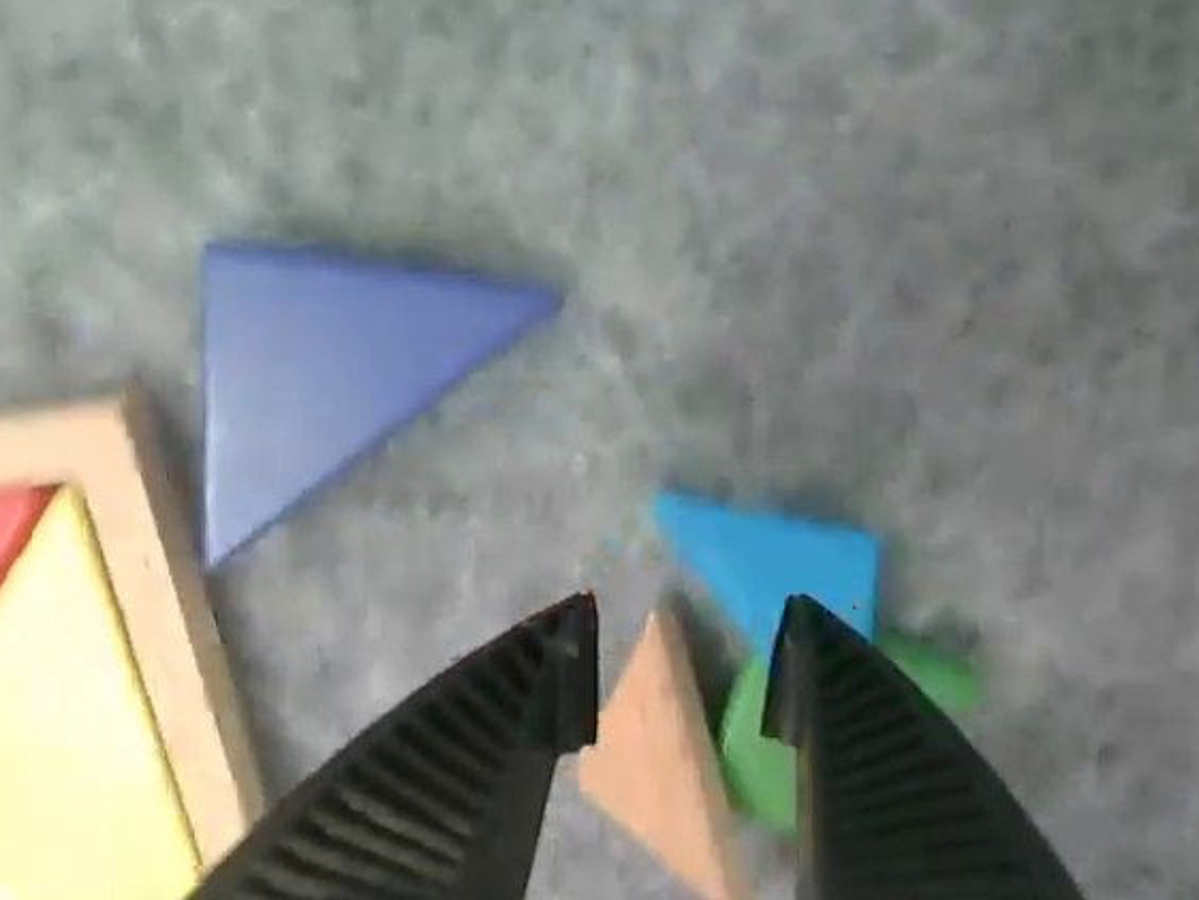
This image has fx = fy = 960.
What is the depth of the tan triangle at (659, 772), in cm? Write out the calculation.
Real size: about 2.3 cm
Edges: (583, 793), (717, 757)
Size in the image = sqrt((717 - 583)^2 + (793 - 757)^2) = 139 px
Distance = focal length * real size / size in the image = 960 * 2.3 / 139 = 15.9 cm
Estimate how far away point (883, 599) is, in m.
0.15
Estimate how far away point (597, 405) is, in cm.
14.5
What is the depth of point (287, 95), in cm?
13.3
